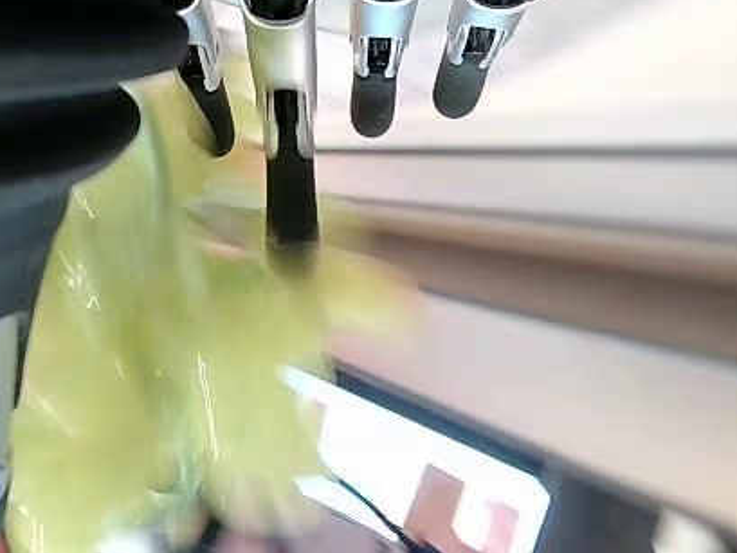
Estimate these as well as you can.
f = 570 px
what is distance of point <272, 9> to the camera Roughly 0.105 m.
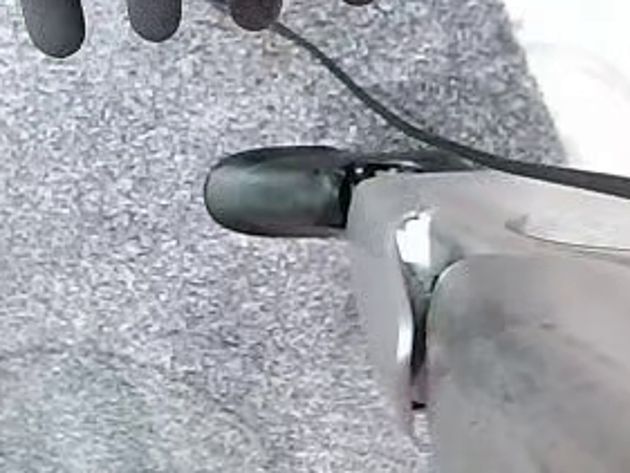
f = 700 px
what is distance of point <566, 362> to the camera Roughly 0.134 m.
